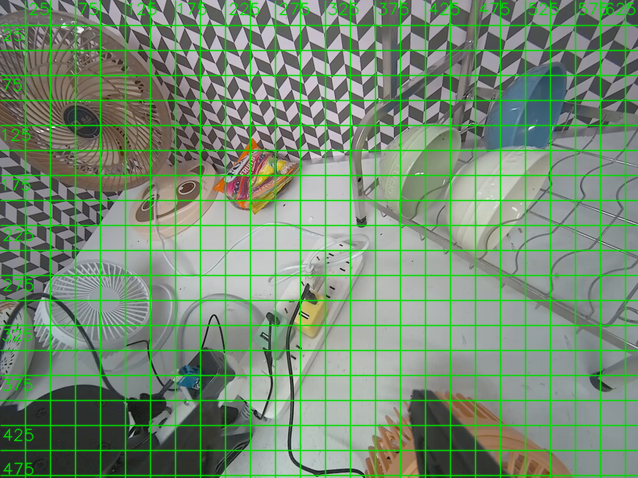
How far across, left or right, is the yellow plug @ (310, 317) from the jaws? Right: 2.5 centimetres.
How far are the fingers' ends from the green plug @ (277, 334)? 25.2 centimetres.
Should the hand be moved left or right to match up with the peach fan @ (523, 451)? Right.
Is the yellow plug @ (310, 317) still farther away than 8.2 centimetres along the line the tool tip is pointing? Yep.
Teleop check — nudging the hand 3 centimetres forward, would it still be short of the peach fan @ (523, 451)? Yep.
